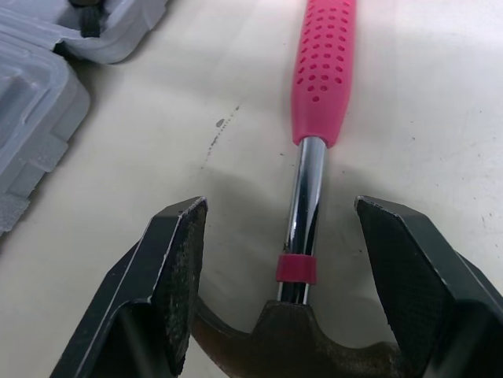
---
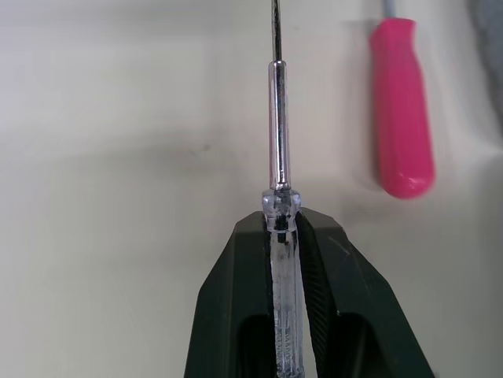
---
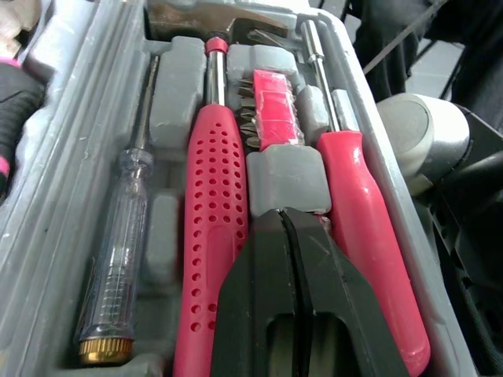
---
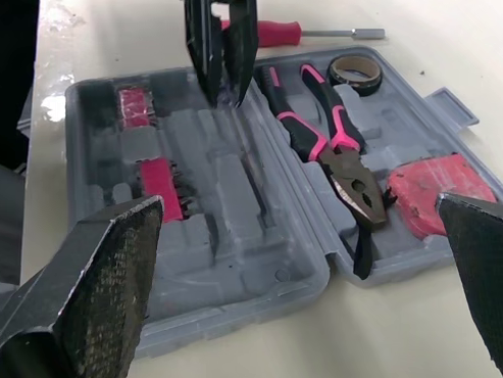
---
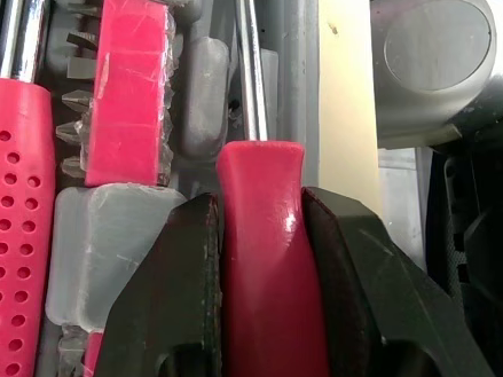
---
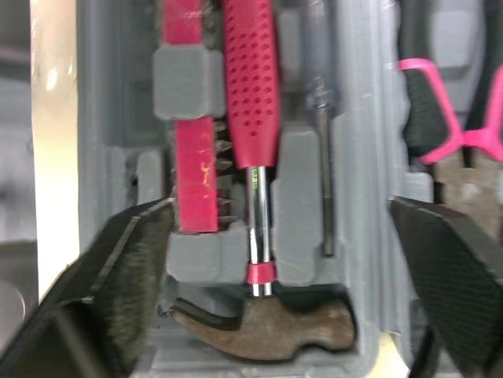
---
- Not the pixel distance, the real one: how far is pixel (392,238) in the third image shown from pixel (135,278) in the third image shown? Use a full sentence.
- The distance of pixel (392,238) in the third image shown from pixel (135,278) in the third image shown is about 8.1 cm.
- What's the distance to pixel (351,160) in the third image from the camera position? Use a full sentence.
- Pixel (351,160) in the third image sits 11.7 cm from the camera.
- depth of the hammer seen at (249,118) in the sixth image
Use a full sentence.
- The z-distance from the camera to the hammer seen at (249,118) in the sixth image is 12.5 cm.
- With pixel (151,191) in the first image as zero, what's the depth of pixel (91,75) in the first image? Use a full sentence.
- The front-to-back separation from pixel (151,191) in the first image back to pixel (91,75) in the first image is 2.3 cm.
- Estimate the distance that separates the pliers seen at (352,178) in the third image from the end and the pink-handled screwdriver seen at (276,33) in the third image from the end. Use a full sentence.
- The 3D distance between the pliers seen at (352,178) in the third image from the end and the pink-handled screwdriver seen at (276,33) in the third image from the end comes to 17.7 cm.
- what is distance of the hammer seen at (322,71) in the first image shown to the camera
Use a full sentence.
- The hammer seen at (322,71) in the first image shown has a depth from the camera of 11.4 cm.
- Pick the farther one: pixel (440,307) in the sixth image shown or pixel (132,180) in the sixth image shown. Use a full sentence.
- Given pixel (440,307) in the sixth image shown and pixel (132,180) in the sixth image shown, the farther one from the lens is pixel (132,180) in the sixth image shown.
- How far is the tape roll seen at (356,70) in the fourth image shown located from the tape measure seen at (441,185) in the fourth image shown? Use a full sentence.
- The Euclidean distance from the tape roll seen at (356,70) in the fourth image shown to the tape measure seen at (441,185) in the fourth image shown measures 13.0 cm.
